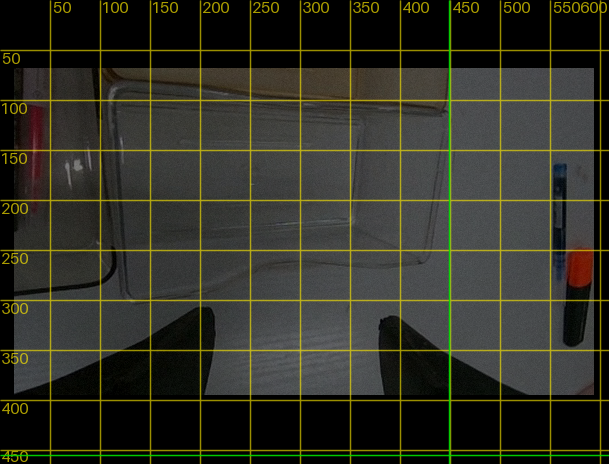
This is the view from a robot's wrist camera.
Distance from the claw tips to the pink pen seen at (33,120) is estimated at 14.4 centimetres.
